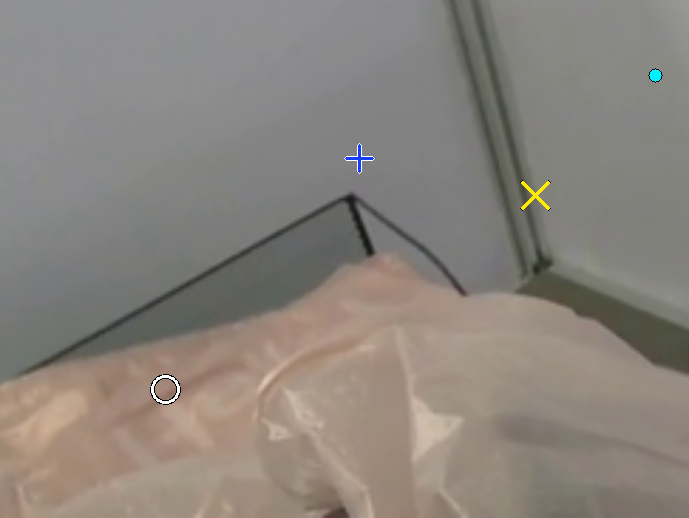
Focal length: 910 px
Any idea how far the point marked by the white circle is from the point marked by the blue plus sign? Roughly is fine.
It comes to 343 mm.

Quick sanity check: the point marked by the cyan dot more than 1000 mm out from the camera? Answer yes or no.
No

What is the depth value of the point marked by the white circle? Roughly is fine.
About 603 mm.

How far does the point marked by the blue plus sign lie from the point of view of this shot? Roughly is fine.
Approximately 867 mm.

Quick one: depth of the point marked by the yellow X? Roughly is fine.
956 mm.

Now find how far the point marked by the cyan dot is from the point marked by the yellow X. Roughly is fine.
Approximately 254 mm.

